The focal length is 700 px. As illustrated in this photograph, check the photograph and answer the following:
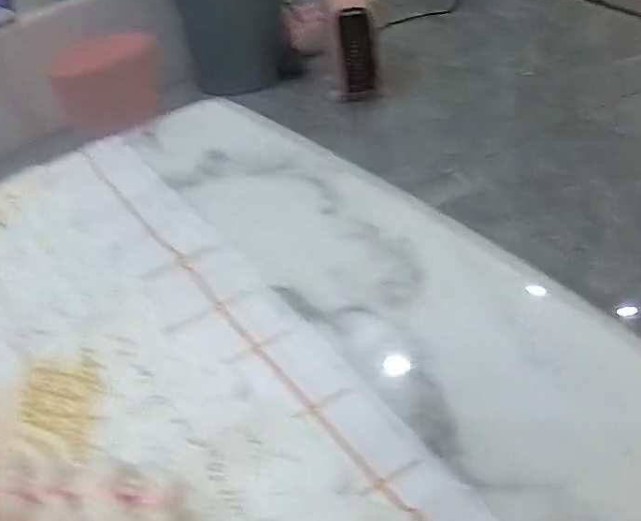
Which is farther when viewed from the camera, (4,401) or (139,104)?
(139,104)

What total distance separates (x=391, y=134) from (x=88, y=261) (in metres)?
1.014

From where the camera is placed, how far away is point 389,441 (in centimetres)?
25.7

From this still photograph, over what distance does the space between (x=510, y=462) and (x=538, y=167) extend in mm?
1022

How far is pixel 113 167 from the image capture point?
479 millimetres

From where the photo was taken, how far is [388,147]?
4.244 feet

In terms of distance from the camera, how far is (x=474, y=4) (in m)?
1.987

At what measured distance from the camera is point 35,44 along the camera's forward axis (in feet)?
4.770

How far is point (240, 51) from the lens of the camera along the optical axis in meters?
1.542

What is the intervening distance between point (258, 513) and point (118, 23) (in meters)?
1.532

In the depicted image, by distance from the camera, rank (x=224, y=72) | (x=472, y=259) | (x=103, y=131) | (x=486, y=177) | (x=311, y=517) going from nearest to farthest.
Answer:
1. (x=311, y=517)
2. (x=472, y=259)
3. (x=486, y=177)
4. (x=103, y=131)
5. (x=224, y=72)

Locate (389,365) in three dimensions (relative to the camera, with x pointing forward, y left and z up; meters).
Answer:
(0.293, -0.029, -0.044)

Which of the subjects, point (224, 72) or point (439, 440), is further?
point (224, 72)

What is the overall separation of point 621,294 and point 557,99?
636mm

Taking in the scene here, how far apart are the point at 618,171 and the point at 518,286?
0.947 metres

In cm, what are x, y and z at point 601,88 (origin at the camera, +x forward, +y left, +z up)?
(145.1, -62.1, 40.0)

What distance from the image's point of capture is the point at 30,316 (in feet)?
1.145

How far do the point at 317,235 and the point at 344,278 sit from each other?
0.140 feet

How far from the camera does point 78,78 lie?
124.0 cm

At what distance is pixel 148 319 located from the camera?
1.099 feet

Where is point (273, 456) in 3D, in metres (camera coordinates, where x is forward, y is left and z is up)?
(0.257, 0.018, -0.074)

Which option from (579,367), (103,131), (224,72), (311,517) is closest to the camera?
(311,517)

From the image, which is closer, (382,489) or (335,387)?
(382,489)
